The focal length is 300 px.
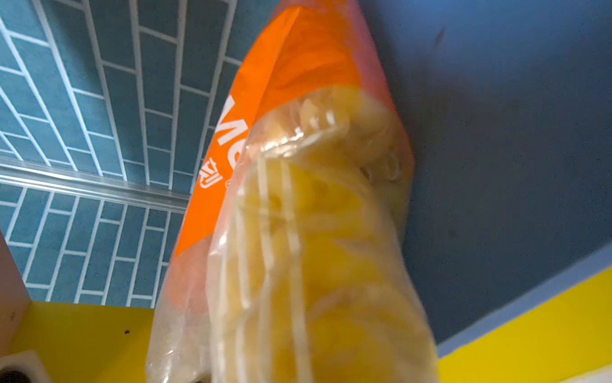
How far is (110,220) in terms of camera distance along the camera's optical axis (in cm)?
58.0

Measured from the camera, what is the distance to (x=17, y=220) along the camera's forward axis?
51.8 cm

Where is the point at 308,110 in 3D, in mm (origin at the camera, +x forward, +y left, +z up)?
(76, 0, 18)

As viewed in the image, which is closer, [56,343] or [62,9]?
[62,9]

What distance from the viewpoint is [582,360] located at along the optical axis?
0.547 feet

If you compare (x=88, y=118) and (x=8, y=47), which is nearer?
(x=8, y=47)

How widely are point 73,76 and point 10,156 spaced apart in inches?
11.45

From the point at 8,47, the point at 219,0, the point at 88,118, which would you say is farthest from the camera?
the point at 88,118

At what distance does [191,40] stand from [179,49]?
0.73 inches

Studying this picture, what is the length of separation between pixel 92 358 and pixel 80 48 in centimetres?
34.8

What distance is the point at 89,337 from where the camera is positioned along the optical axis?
38.7 cm

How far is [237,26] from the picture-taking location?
306 mm

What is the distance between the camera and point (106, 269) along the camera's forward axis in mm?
546

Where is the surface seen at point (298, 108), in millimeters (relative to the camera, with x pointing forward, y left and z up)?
(78, 2, 19)

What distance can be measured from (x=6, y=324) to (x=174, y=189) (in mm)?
333

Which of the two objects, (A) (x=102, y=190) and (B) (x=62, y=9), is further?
(A) (x=102, y=190)

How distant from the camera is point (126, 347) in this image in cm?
39.7

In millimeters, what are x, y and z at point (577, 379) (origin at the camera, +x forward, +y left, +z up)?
(171, -154, -100)

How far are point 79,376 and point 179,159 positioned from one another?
320 millimetres

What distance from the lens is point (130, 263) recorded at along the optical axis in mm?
567

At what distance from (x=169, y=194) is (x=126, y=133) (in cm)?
18.7

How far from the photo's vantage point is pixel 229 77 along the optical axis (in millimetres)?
362

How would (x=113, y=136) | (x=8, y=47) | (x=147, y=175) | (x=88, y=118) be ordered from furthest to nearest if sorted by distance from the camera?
(x=147, y=175) → (x=113, y=136) → (x=88, y=118) → (x=8, y=47)
